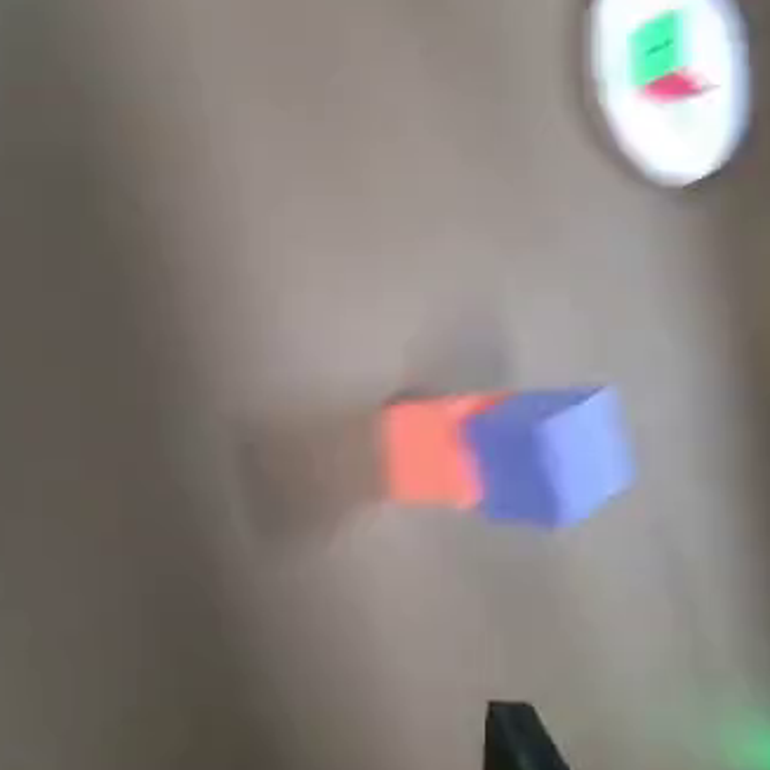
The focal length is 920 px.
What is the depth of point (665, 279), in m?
0.75
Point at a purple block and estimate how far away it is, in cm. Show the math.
Location: (554, 457)
Edges: (479, 473), (626, 442)
Size in pixels = sqrt((626 - 479)^2 + (473 - 442)^2) = 150 px
Real size ≈ 8.5 cm
Distance from the camera = focal length * real size / size in pixels = 920 * 8.5 / 150 = 52.1 cm
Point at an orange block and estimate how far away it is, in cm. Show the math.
Location: (427, 457)
Edges: (443, 399), (443, 505)
Size in pixels = 505 - 399 = 106 px
Real size ≈ 6.3 cm
Distance from the camera = focal length * real size / size in pixels = 920 * 6.3 / 106 = 54.7 cm
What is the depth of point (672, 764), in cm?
74.5
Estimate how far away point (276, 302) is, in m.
0.53
